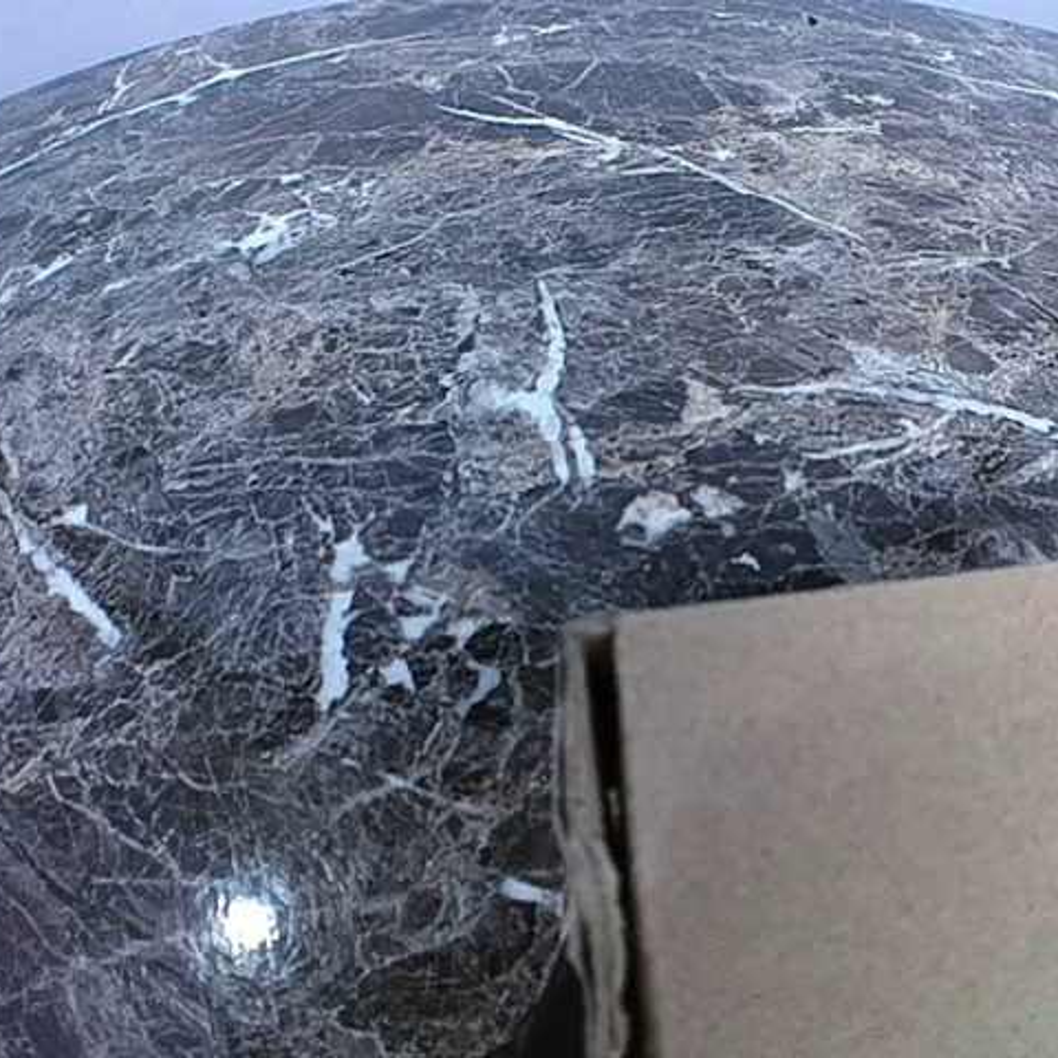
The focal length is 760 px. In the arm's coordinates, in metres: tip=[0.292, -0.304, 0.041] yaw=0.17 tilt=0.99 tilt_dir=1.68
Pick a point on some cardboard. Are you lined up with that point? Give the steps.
Cardboard: at (1012, 810)
Going straight down, the gripper lands at: (619, 941)
Error right in the image: about 0.089 m
Error up in the image: about 0.021 m
Image right, in the arm's axes = (cos(yaw), sin(yaw)) = (cos(0.17), sin(0.17)) = (0.986, 0.169)
Image up, in the arm's axes = (-sin(yaw), cos(yaw)) = (-0.169, 0.986)
Move = error right * image right + error up * image up = 0.089 * (0.986, 0.169) + 0.021 * (-0.169, 0.986) = (0.084, 0.036) m
Target = tip + move = (0.292, -0.304) + (0.084, 0.036) = (0.376, -0.268) m
Length of the move = sqrt(0.084^2 + 0.036^2) = 0.091 m
Lined up (within 0.02 m)? 0.091 >= 0.02, so no
